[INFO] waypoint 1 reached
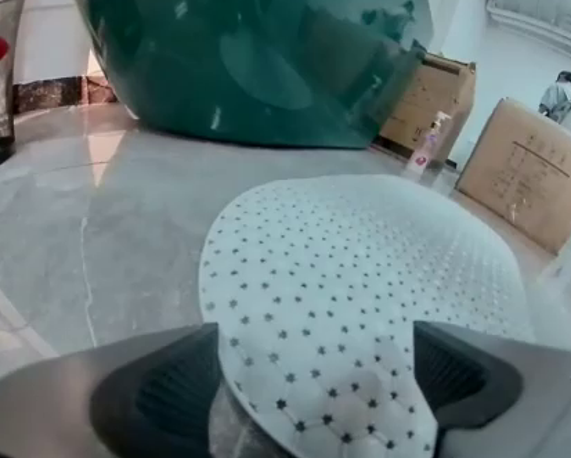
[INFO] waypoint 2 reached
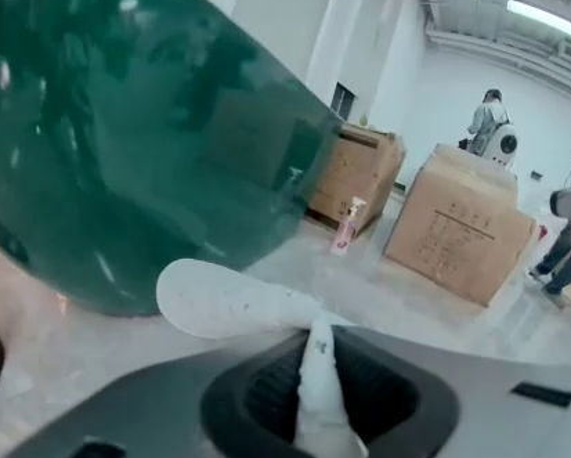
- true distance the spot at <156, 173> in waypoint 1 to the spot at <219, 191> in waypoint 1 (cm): 8.4
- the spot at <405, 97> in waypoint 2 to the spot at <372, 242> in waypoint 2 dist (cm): 254.7
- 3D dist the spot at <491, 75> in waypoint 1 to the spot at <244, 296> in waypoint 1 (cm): 380.1
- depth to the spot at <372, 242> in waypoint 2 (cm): 101.2
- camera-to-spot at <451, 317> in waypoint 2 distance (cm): 57.8
